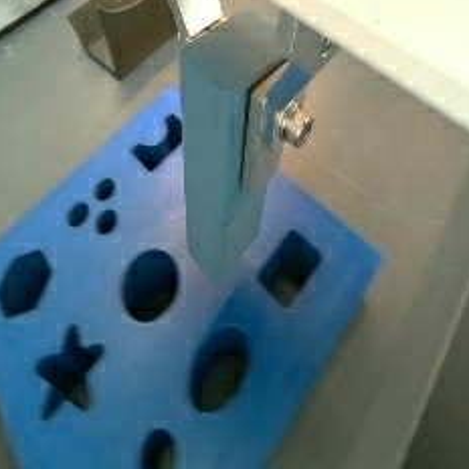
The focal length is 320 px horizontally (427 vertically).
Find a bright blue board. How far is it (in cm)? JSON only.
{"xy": [140, 377], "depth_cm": 19.8}
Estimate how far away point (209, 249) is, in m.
0.176
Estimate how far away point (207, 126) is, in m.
0.126
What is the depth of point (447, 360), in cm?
23.1
